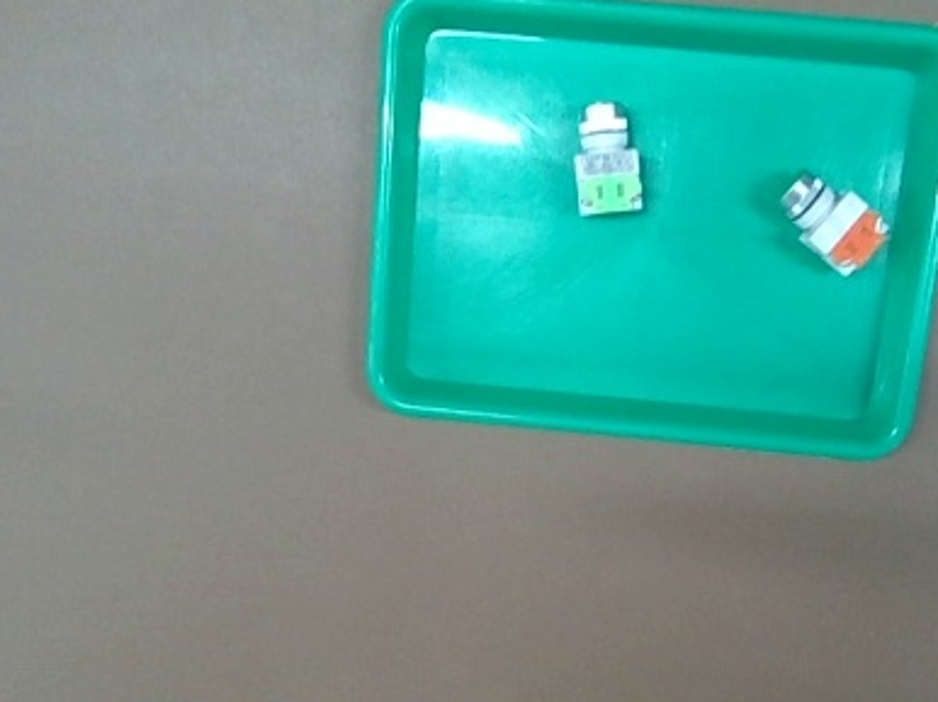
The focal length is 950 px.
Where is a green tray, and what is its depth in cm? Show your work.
Pixel: (676, 321)
Edges: (646, 436), (682, 5)
Size in pixels = sqrt((682 - 646)^2 + (436 - 5)^2) = 433 px
Real size: about 25.3 cm
Distance = focal length * real size / size in pixels = 950 * 25.3 / 433 = 55.5 cm
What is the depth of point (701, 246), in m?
0.583
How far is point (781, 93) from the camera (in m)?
0.560
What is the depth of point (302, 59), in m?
0.569
